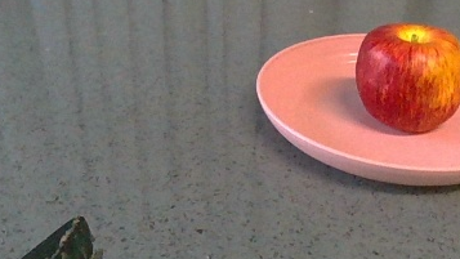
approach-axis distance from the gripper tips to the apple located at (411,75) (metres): 0.203
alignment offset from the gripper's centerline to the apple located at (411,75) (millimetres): right by 87, then down by 64
